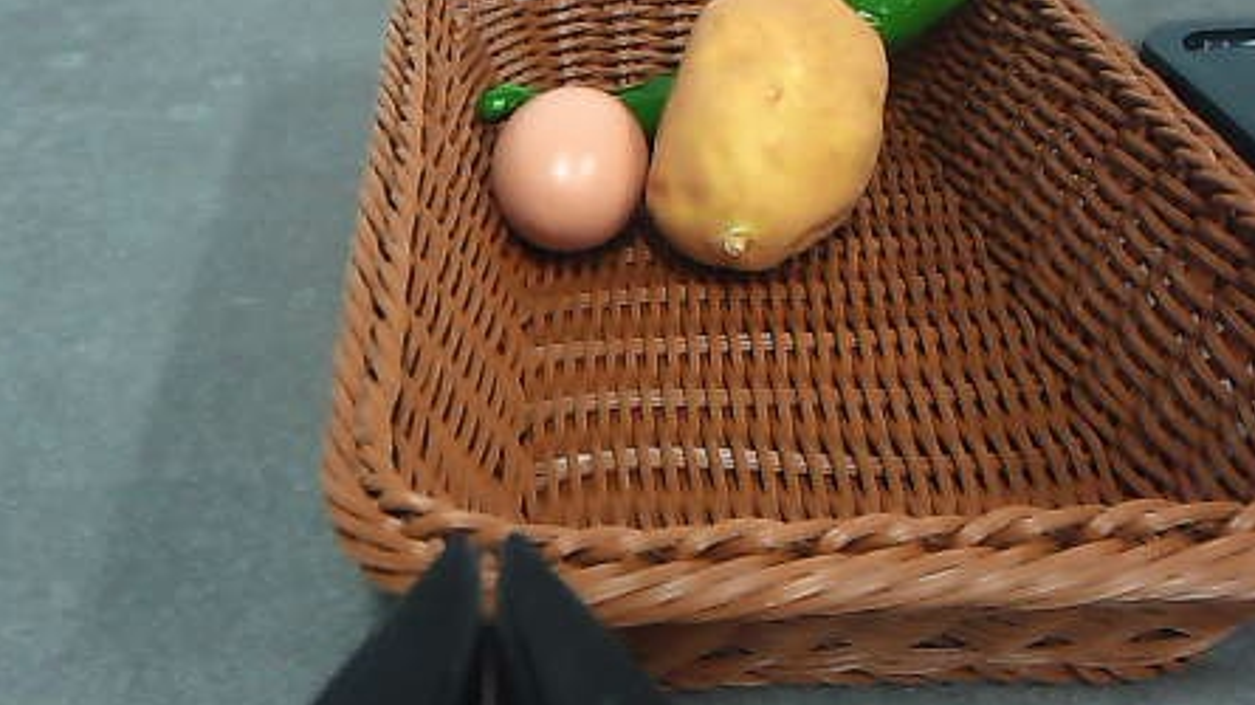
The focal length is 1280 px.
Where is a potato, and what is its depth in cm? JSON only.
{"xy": [771, 122], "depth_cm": 31.1}
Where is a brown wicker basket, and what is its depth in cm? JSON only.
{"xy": [1036, 427], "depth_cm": 29.5}
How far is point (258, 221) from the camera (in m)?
0.410
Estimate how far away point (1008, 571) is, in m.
0.193
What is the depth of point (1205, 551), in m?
0.193
